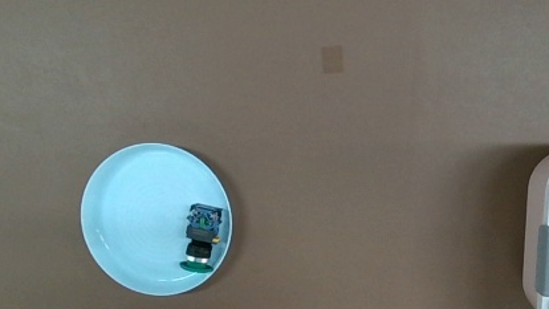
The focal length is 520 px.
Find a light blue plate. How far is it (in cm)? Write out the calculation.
Location: (141, 192)
Edge pixels: (156, 143), (156, 295)
Apparent size = 295 − 143 = 152 px
Physical size ≈ 18.3 cm
Distance from the camera = focal length × physical size ÷ apparent size = 520 × 18.3 ÷ 152 = 62.6 cm
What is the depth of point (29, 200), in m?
0.63
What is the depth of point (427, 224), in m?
0.61
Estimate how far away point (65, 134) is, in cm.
61.6
